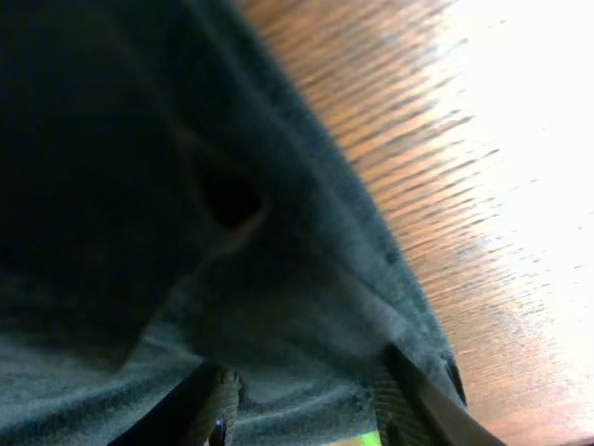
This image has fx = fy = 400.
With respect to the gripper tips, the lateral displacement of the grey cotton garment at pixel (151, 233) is 2.4 centimetres to the left.
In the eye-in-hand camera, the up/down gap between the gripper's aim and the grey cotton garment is 4.3 centimetres up.
